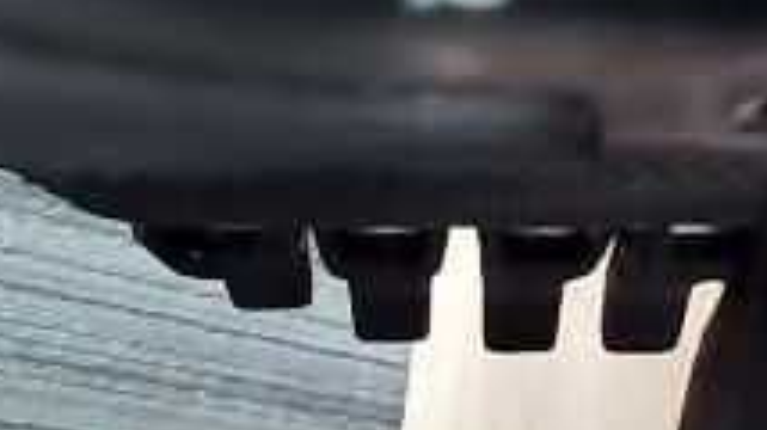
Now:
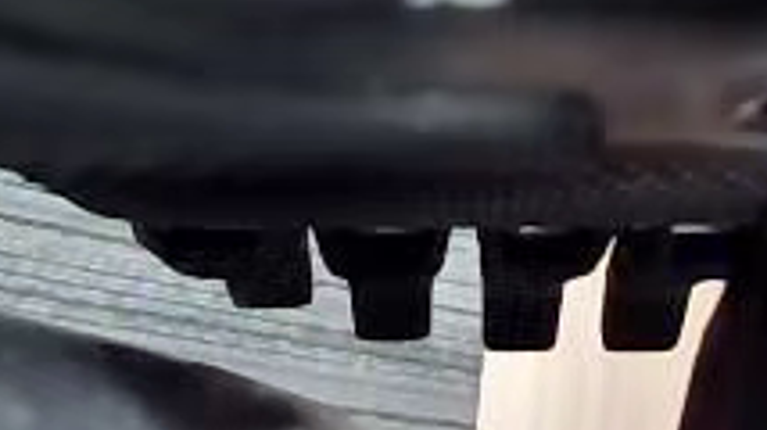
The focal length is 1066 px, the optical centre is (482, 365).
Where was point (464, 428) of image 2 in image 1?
out of view
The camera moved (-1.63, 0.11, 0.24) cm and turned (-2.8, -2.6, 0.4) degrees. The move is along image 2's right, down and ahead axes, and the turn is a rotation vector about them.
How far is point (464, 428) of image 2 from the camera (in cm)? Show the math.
In image 1: out of view, so can't triangulate
Depth by eye ≈ 61.2 cm
